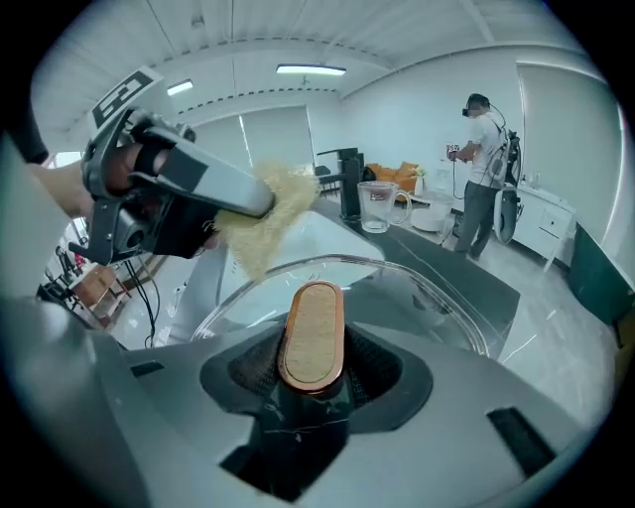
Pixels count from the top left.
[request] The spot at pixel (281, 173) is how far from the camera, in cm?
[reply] 10.8 centimetres
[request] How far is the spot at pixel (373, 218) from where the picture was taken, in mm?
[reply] 299 millimetres
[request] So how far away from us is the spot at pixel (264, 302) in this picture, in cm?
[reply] 19.3 centimetres
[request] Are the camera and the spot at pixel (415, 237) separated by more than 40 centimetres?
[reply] no
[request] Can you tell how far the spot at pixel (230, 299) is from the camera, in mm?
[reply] 192 millimetres
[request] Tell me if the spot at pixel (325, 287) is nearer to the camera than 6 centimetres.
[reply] no
